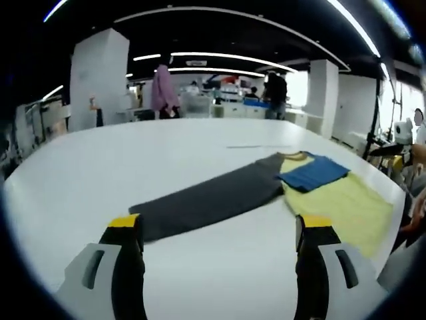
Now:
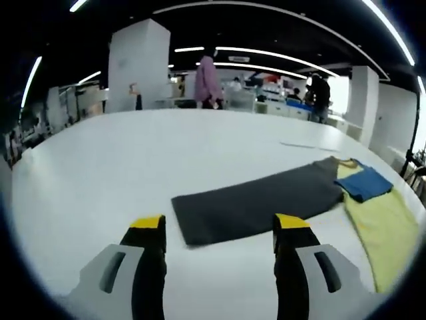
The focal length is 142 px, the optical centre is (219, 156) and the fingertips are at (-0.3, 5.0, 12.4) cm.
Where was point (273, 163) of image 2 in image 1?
[222, 165]
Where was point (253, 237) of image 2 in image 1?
[191, 233]
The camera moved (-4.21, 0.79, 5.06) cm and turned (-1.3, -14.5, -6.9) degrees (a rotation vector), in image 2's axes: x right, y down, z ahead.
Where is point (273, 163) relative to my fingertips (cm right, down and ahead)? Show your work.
Same point in image 1: (222, 165)
Lens distortion: too large to triangulate
Depth ≈ 31.5 cm
Right of the camera ≈ 12.9 cm
Down from the camera ≈ 1.8 cm
From the fingertips = (right, down, depth) − fingertips = (12.9, 1.8, 31.5) − (-0.3, 5.0, 12.4) = (13.2, -3.2, 19.1) cm
If I closed now, would that point be between the fingertips? no
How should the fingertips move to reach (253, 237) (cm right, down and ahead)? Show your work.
Same point in image 1: (191, 233)
Lens distortion: too large to triangulate
Depth ≈ 14.8 cm
Right of the camera ≈ 4.2 cm
Down from the camera ≈ 9.9 cm
From the fingertips = (right, down, depth) − fingertips = (4.2, 9.9, 14.8) − (-0.3, 5.0, 12.4) = (4.5, 4.9, 2.4) cm
If I closed now, would that point be between the fingertips? no
